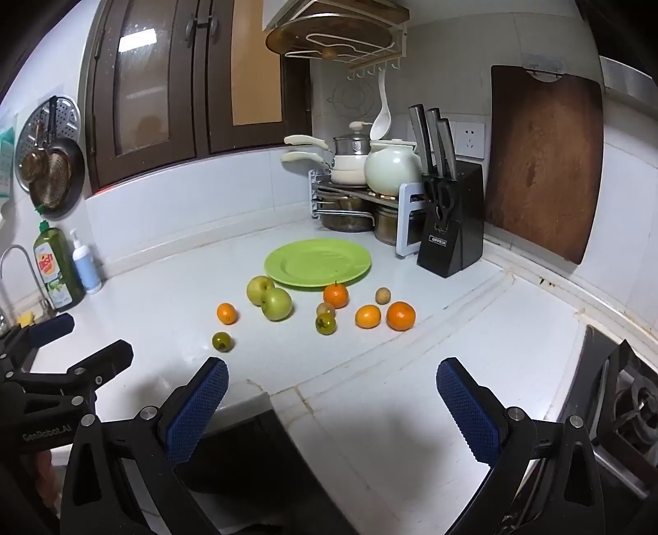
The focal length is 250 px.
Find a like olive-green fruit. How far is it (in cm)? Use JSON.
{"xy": [325, 322], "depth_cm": 34.5}
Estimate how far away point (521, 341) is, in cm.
31.1
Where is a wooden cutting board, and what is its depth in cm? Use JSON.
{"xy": [542, 196], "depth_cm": 36.2}
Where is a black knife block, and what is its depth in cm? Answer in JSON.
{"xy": [448, 250], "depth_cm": 45.7}
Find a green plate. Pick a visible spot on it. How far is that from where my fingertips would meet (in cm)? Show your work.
Where the fingertips would meet: at (335, 352), depth ≈ 12.9 cm
Green plate: at (307, 262), depth ≈ 54.3 cm
Forward = object depth - fingertip depth = 54.3 - 12.9 = 41.4 cm
Right of the fingertips ≈ -5.6 cm
Down from the fingertips ≈ -8.0 cm
Straight-line distance = √(forward² + right² + down²) = √(41.4² + (-5.6)² + (-8.0)²) = 42.5 cm
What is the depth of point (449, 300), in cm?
41.6
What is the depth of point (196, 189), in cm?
61.2
